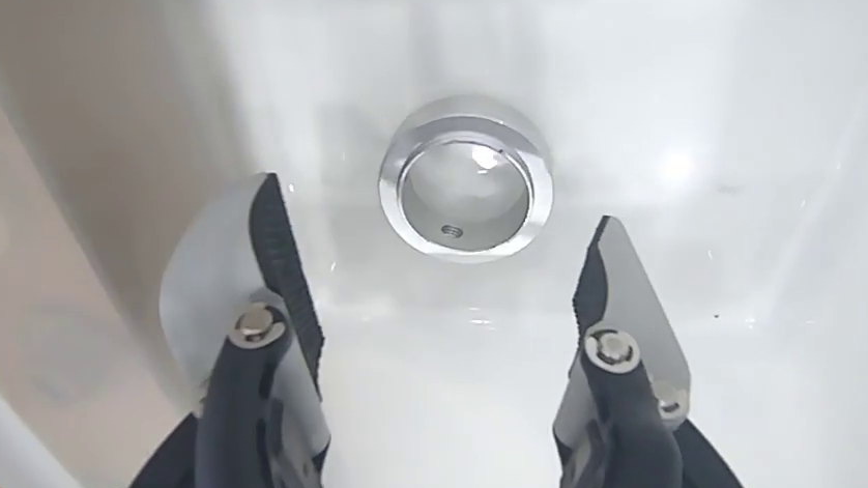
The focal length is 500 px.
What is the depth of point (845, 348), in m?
0.177
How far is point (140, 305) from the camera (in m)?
0.112
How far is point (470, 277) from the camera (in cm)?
16.9
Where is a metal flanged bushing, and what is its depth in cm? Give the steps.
Location: (467, 171)
Endpoints: (379, 179), (551, 179)
Size in the image = 551 - 379 = 172 px
Physical size ≈ 4.6 cm
Depth = focal length × physical size / size in the image = 500 × 4.6 / 172 = 13.4 cm
